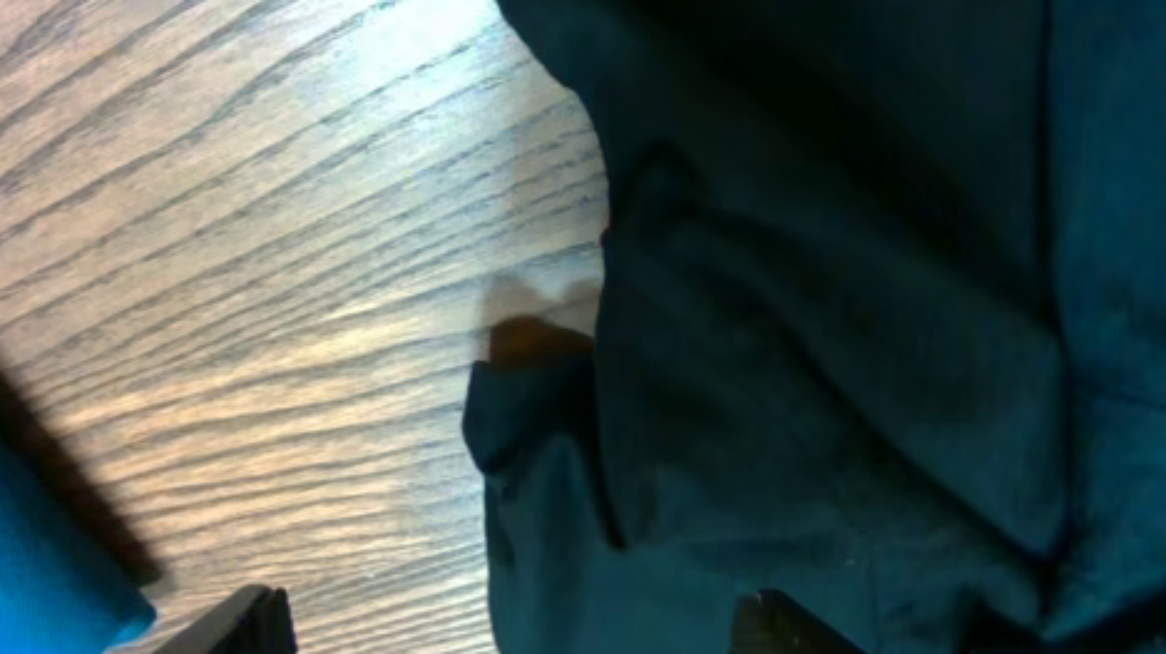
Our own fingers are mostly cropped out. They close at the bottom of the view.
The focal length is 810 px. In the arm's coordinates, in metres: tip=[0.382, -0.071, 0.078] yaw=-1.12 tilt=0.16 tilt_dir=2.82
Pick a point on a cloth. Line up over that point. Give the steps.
Cloth: pixel (931, 404)
Spot straight below the gripper: (557, 290)
Error right in the picture ~ 0.070 m
Error up in the picture ~ -0.007 m
Picture right, in the arm's axes = (cos(yaw), sin(yaw)) = (cos(-1.12), sin(-1.12)) = (0.436, -0.900)
Picture up, in the arm's axes = (-sin(yaw), cos(yaw)) = (0.900, 0.436)
Move = error right * picture right + error up * picture up = 0.070 * (0.436, -0.900) + (-0.007) * (0.900, 0.436) = (0.024, -0.066) m
Goal = tip + move = (0.382, -0.071) + (0.024, -0.066) = (0.406, -0.137) m
Length of the move = sqrt(0.024**2 + (-0.066)**2) = 0.070 m
Lined up before moving (within 0.02 m)? 0.070 >= 0.02, so no
